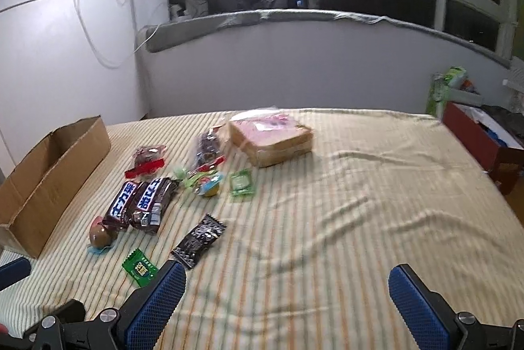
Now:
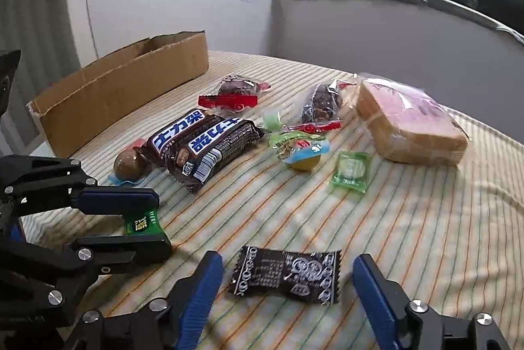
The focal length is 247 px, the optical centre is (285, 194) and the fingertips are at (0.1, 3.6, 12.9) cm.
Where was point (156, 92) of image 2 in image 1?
[83, 178]
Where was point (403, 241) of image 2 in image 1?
[286, 209]
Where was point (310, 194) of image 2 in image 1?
[222, 207]
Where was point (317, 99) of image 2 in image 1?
[203, 147]
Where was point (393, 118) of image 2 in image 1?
[255, 140]
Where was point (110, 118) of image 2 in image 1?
[58, 210]
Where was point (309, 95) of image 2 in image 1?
[196, 145]
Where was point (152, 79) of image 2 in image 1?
[78, 169]
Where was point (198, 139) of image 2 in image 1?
[141, 201]
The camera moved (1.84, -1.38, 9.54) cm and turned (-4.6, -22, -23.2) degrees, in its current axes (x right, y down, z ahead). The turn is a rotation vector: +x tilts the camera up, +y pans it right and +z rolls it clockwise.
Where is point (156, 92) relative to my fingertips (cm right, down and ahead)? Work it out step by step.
Same point in image 1: (83, 178)
Lens distortion: too large to triangulate
Estimated depth ~ 26.2 cm
Right of the camera ~ -16.3 cm
Down from the camera ~ -12.8 cm
Offset = (right, down, depth) - fingertips = (-16.3, -12.8, 26.2) - (0.1, 3.6, 12.9) = (-16.4, -16.4, 13.3) cm
Would closing now pinch that exact spot? no
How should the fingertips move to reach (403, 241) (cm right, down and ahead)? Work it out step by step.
Same point in image 1: (286, 209)
Lens distortion: too large to triangulate
Estimated depth ~ 12.9 cm
Right of the camera ~ 6.8 cm
Down from the camera ~ 2.7 cm
Offset = (right, down, depth) - fingertips = (6.8, 2.7, 12.9) - (0.1, 3.6, 12.9) = (6.7, -0.9, 0.0) cm
Would closing now pinch that exact spot? no
